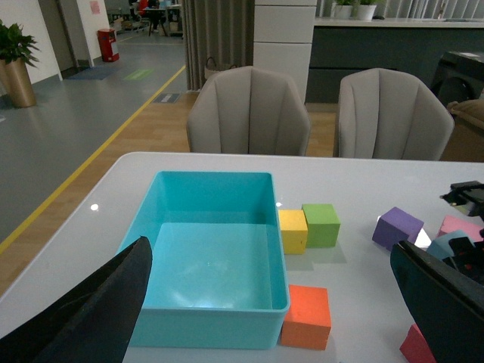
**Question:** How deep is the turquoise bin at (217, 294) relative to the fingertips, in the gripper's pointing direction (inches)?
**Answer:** 10.0 in

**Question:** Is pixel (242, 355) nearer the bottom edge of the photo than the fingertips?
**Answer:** yes

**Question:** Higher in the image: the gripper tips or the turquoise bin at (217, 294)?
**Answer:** the gripper tips

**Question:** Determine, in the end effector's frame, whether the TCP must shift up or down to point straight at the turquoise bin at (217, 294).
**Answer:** down

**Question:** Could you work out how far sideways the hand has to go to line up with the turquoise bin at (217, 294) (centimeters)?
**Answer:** 4.7 cm to the left

